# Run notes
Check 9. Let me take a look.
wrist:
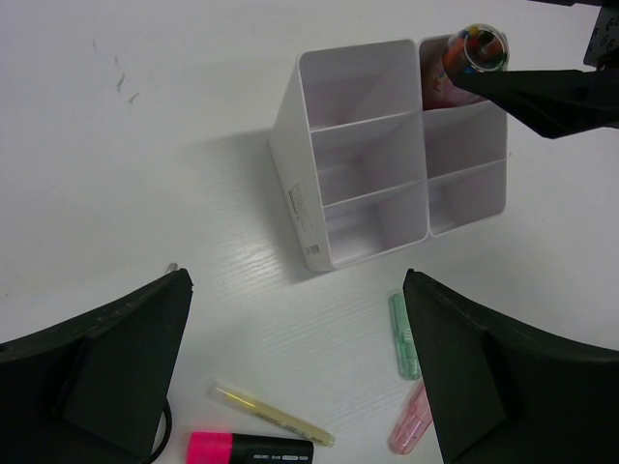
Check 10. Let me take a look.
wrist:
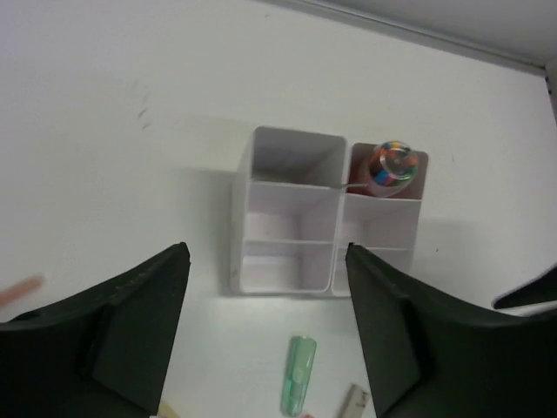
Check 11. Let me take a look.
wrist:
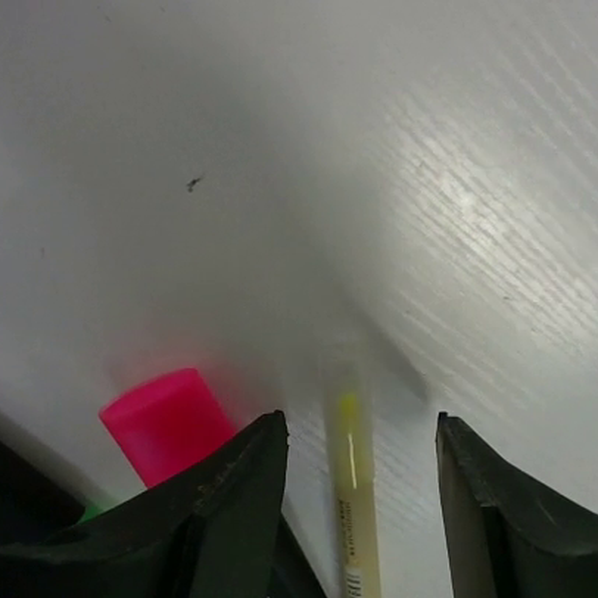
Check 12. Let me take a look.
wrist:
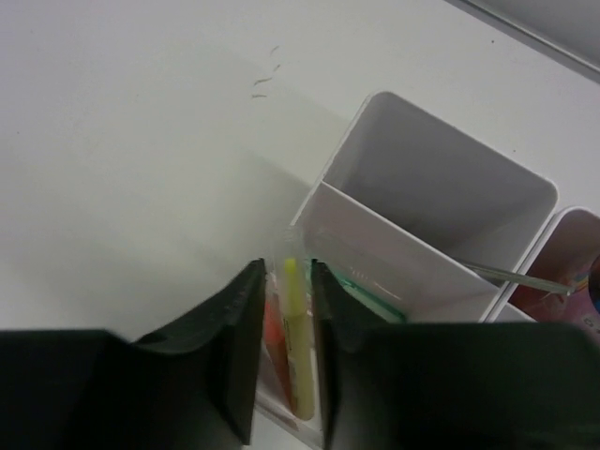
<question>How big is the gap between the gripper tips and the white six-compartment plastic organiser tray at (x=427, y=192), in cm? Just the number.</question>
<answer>10.2</answer>
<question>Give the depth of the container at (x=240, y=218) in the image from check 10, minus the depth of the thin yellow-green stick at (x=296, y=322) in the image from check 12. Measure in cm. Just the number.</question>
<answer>17.9</answer>
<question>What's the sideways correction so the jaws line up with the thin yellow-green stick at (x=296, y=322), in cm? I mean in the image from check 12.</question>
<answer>0.4 right</answer>
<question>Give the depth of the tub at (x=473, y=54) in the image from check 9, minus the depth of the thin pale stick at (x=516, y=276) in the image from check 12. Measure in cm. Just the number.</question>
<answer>11.8</answer>
